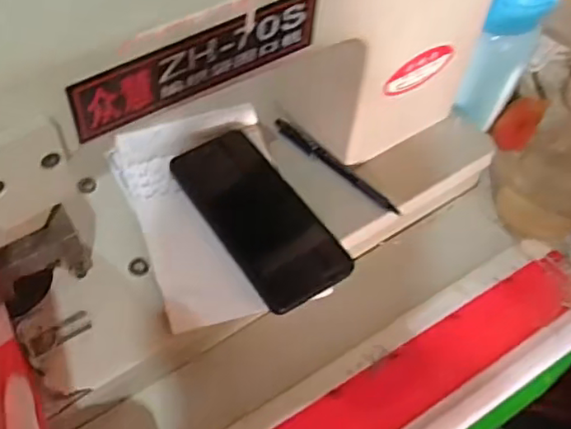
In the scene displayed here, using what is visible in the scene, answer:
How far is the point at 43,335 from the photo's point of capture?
0.431 metres

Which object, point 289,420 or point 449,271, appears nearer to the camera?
point 289,420

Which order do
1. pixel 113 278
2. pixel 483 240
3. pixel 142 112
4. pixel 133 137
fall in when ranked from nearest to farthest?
pixel 142 112, pixel 113 278, pixel 133 137, pixel 483 240

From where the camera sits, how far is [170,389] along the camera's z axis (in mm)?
465

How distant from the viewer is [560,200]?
1.858 feet

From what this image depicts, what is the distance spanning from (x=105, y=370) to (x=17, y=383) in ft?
0.202

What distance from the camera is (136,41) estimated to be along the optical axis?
0.304 meters

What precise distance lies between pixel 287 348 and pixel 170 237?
0.131 meters

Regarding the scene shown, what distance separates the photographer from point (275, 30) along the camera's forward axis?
0.365 m

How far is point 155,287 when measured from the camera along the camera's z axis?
463mm

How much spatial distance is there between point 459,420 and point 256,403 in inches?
5.86

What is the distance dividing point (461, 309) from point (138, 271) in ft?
0.876

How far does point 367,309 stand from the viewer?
0.528 metres

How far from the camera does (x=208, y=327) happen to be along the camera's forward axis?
449 mm

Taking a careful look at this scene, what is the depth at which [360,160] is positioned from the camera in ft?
1.783

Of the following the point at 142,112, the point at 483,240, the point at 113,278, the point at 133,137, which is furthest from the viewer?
the point at 483,240

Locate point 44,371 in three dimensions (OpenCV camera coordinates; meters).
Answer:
(-0.175, 0.114, 0.418)

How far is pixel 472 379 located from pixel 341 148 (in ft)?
0.681

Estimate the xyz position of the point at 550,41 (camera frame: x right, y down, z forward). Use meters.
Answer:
(0.256, -0.173, 0.652)

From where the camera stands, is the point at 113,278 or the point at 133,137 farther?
the point at 133,137

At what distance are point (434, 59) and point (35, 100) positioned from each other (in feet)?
1.080

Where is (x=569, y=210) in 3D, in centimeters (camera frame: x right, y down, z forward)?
(23.4, -0.5, 56.7)
